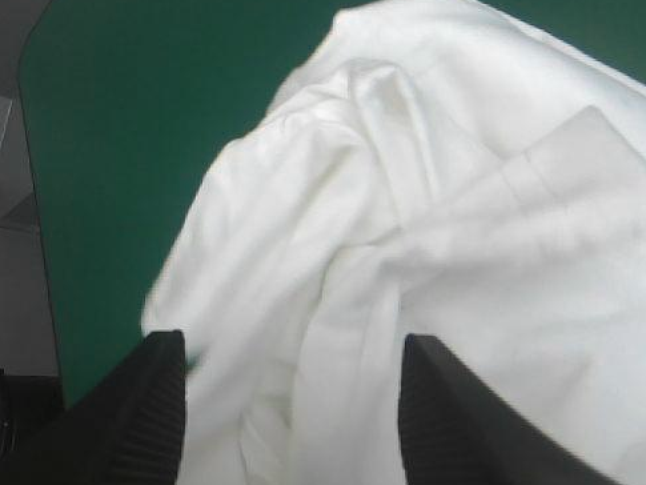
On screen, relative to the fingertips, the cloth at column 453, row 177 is higher.
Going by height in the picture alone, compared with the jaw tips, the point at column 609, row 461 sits lower.
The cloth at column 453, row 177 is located 13.6 centimeters from the end effector's fingertips.
